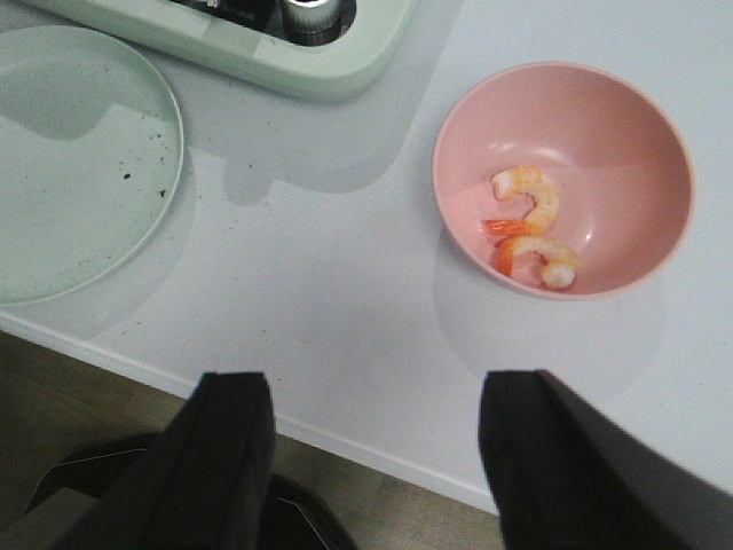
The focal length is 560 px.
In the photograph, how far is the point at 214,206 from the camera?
0.35 m

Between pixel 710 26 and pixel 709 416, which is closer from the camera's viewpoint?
pixel 709 416

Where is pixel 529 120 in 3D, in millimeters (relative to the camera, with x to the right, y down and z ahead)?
(94, -84, 334)

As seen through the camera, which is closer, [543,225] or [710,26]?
[543,225]

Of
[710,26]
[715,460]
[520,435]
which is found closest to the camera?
[520,435]

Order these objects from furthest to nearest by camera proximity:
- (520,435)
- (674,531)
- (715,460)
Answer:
(715,460), (520,435), (674,531)

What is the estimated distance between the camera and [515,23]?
395mm

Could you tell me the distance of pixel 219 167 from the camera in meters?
0.36

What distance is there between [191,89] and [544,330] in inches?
10.76

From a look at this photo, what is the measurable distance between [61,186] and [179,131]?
0.265ft

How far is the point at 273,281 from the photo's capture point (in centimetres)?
33.7

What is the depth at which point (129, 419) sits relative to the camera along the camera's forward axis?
1058 millimetres

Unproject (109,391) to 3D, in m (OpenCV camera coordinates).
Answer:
(-0.497, 0.243, 1.073)

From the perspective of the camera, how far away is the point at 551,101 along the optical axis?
0.33 m

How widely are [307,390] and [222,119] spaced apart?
0.18 metres

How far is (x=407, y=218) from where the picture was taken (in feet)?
1.15

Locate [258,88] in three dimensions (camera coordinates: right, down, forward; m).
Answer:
(-0.075, -0.116, 0.376)

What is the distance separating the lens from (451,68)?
0.38m

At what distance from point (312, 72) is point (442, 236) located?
0.12 m

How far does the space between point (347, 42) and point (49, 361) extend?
3.382ft

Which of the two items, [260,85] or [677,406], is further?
[260,85]

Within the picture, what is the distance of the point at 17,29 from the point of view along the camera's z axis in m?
0.39
